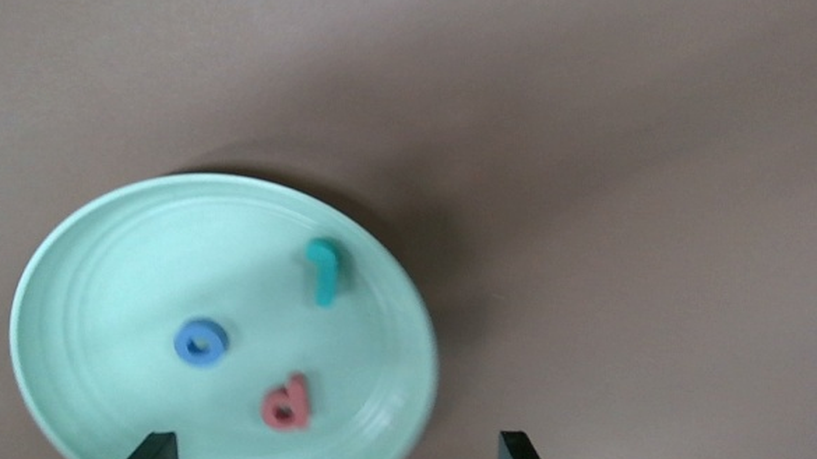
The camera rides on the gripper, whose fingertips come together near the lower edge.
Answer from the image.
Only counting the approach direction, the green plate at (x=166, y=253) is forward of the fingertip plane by 9.5 cm.
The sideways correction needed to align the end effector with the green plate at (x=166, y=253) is 8.8 cm left.
